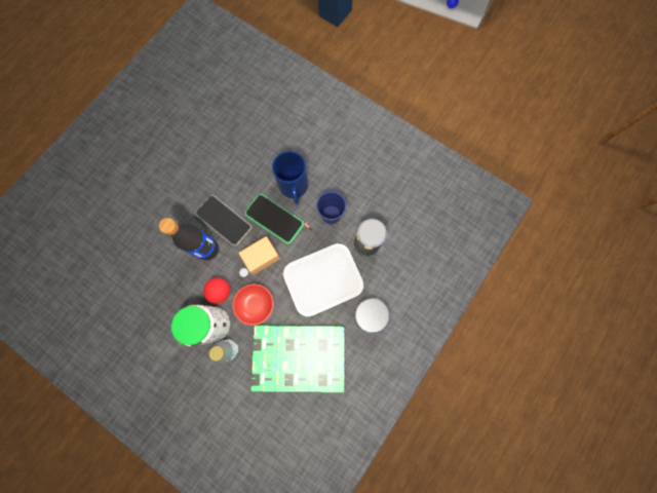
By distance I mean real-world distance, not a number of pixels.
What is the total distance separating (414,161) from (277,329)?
1.860ft

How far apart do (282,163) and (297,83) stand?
0.282m

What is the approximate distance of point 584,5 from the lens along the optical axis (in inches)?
80.48

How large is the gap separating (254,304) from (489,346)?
1261mm

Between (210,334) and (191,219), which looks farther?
(191,219)

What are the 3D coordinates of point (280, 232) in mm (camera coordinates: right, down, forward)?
(-123, -36, 910)

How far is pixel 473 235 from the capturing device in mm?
915

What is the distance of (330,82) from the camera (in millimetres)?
1009

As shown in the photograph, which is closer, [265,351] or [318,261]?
[265,351]

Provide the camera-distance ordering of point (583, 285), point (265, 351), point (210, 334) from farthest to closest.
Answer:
point (583, 285)
point (265, 351)
point (210, 334)

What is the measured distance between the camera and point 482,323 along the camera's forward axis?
1677 mm

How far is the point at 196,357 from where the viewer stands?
2.805ft

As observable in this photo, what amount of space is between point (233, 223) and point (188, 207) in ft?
0.434

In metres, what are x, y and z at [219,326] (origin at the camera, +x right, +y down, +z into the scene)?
(-0.242, 0.176, 0.781)

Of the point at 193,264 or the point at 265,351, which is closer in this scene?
the point at 265,351

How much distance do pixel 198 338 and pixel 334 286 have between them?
13.26 inches

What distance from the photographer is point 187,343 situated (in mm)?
717

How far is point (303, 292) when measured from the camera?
884 millimetres

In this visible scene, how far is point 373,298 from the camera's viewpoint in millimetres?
850

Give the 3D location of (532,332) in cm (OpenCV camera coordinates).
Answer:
(96.3, 40.5, 166.7)

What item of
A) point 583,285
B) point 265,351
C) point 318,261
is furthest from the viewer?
point 583,285

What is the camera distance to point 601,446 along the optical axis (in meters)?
1.565

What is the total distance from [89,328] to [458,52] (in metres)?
2.153
